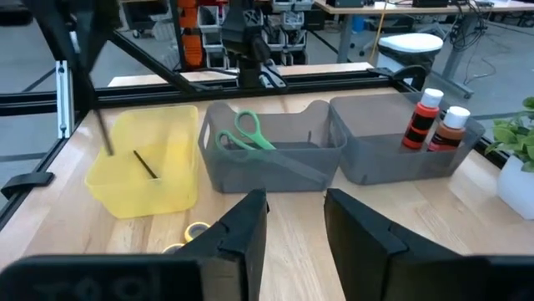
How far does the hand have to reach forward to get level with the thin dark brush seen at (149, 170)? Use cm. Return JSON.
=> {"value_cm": 29.2}
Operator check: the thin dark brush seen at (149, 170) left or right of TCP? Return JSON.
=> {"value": "left"}
